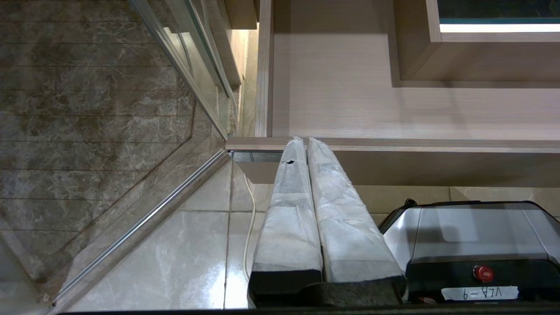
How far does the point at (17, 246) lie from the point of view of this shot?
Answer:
That's 25.3 in.
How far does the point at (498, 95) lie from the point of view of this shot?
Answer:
That's 20.0 in.
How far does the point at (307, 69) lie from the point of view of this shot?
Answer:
That's 20.2 in.
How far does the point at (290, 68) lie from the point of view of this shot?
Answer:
That's 20.3 in.
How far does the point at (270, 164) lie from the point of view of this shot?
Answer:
That's 13.6 in.
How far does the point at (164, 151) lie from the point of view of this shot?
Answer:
That's 27.2 in.
